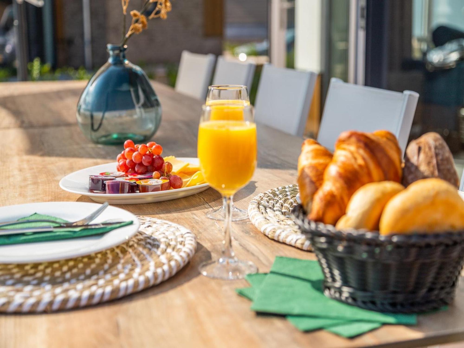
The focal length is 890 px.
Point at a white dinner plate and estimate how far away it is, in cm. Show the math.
Pixel: (144, 197)
Opposite edges: (59, 183), (205, 189)
Size in pixels = √((205 − 59)² + (189 − 183)²) = 146 px
Actual size ≈ 22.0 cm
Depth = focal length × actual size ÷ size in pixels = 890 × 22.0 ÷ 146 = 134.1 cm
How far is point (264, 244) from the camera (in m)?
1.13
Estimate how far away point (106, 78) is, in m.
1.77
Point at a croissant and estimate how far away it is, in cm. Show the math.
Pixel: (355, 171)
Opposite edges: (309, 217), (391, 134)
Size in pixels = √((391 − 309)² + (217 − 134)²) = 117 px
Actual size ≈ 12.7 cm
Depth = focal length × actual size ÷ size in pixels = 890 × 12.7 ÷ 117 = 96.6 cm
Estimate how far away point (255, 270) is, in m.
1.04
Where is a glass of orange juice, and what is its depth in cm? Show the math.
Pixel: (227, 173)
Opposite edges: (227, 104), (228, 278)
Size in pixels = √((228 − 227)² + (278 − 104)²) = 174 px
Actual size ≈ 20.5 cm
Depth = focal length × actual size ÷ size in pixels = 890 × 20.5 ÷ 174 = 104.9 cm
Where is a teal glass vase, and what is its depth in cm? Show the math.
Pixel: (118, 103)
Opposite edges: (117, 143), (119, 45)
Size in pixels = √((119 − 117)² + (143 − 45)²) = 98 px
Actual size ≈ 19.8 cm
Depth = focal length × actual size ÷ size in pixels = 890 × 19.8 ÷ 98 = 179.8 cm
